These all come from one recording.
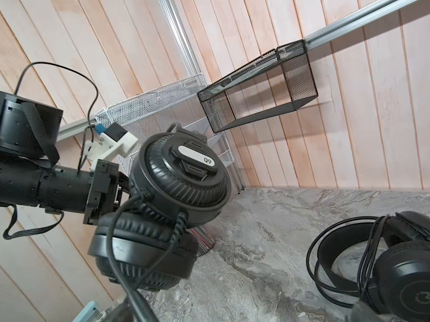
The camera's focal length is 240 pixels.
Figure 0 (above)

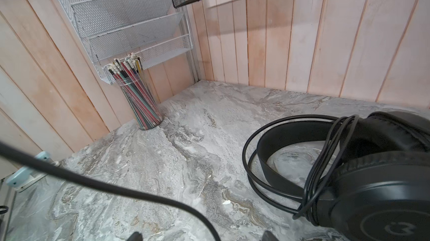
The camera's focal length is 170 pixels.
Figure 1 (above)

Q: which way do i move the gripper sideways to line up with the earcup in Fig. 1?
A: right
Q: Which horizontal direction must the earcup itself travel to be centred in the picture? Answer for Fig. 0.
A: left
